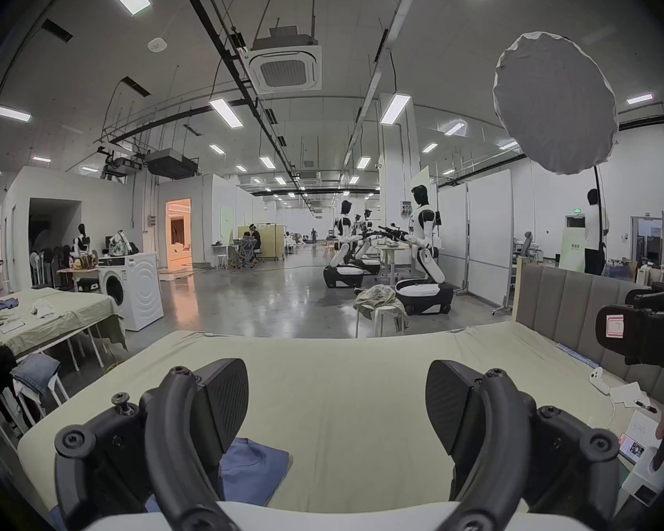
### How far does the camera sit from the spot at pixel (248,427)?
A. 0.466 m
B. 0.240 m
A. 0.466 m

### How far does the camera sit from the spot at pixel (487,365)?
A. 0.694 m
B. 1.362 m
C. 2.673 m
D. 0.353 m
A. 0.694 m

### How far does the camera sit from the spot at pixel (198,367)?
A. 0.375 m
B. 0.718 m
B. 0.718 m

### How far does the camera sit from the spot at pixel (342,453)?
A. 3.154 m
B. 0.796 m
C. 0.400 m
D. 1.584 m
C. 0.400 m

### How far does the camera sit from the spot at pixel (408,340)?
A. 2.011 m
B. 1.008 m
B. 1.008 m

